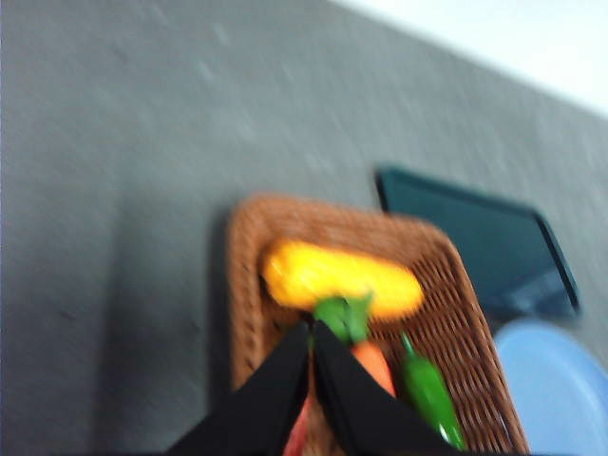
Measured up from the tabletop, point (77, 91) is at zero centimetres.
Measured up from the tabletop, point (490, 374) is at six centimetres.
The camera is twenty-eight centimetres above the tabletop.
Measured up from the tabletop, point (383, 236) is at five centimetres.
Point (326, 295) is five centimetres above the tabletop.
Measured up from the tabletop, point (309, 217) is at six centimetres.
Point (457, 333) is five centimetres above the tabletop.
